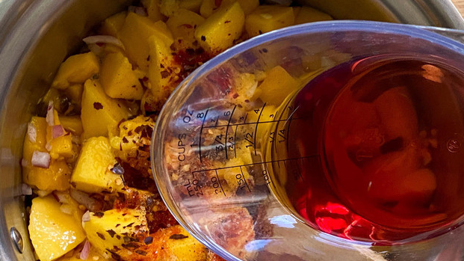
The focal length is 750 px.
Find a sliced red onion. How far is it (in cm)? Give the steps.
Pixel: (103, 40)
Edges: (83, 39), (123, 43)
Size in the image = sqrt((123 - 83)^2 + (43 - 39)^2) = 40 px
Real size: about 1.6 cm
Distance from the camera = focal length * real size / size in the image = 750 * 1.6 / 40 = 30.0 cm
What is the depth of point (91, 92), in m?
0.288
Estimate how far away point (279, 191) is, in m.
0.276
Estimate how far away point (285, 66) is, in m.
0.258
